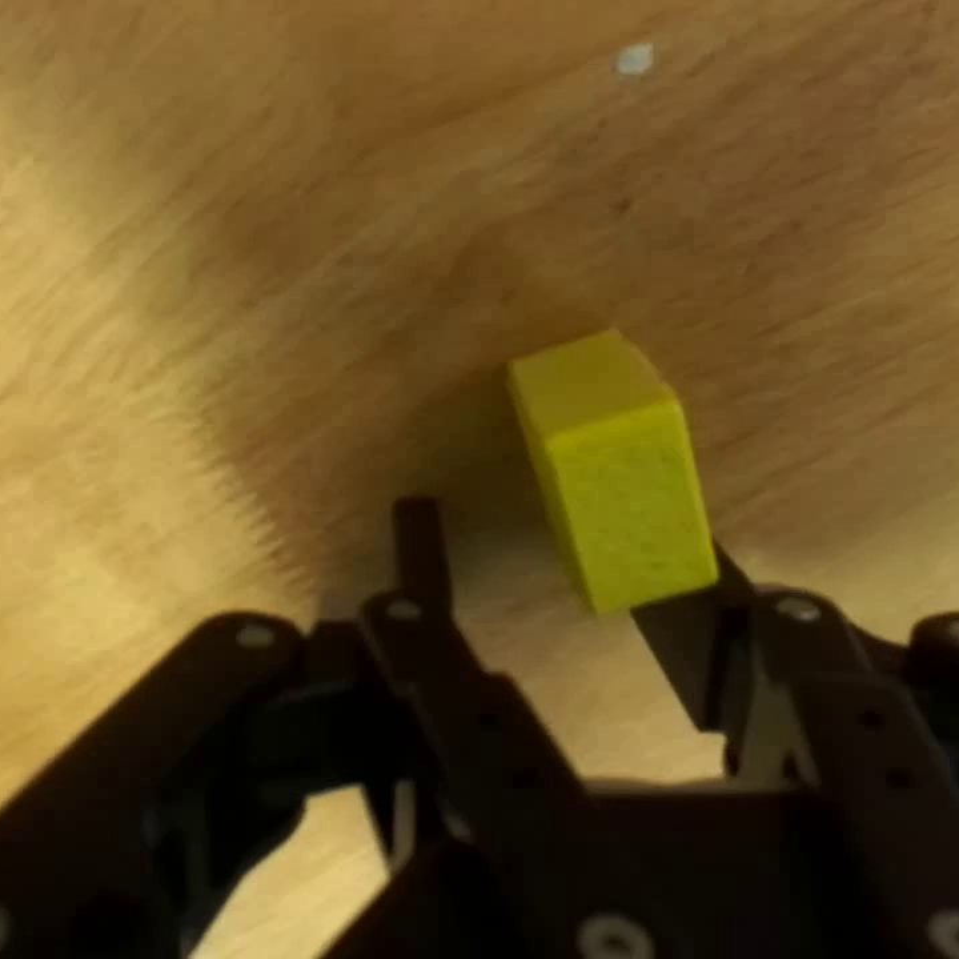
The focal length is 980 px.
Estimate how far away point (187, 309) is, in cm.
15.3
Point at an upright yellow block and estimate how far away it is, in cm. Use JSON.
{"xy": [634, 498], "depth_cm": 12.7}
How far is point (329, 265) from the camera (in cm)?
15.0
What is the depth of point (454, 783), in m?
0.087
